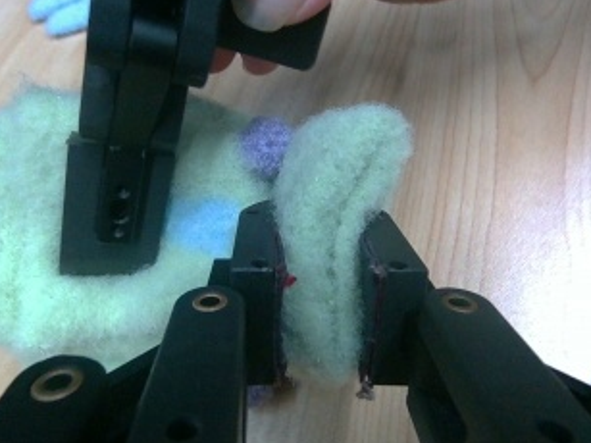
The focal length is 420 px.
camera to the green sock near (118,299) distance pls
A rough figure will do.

Around 10cm

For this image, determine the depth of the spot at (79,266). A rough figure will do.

Around 10cm

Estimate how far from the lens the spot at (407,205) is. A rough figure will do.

Around 14cm

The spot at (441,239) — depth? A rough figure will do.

Around 13cm

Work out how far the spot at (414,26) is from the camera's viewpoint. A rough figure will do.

Around 18cm

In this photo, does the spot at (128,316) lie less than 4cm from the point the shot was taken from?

Nope

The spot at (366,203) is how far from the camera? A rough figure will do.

Around 9cm

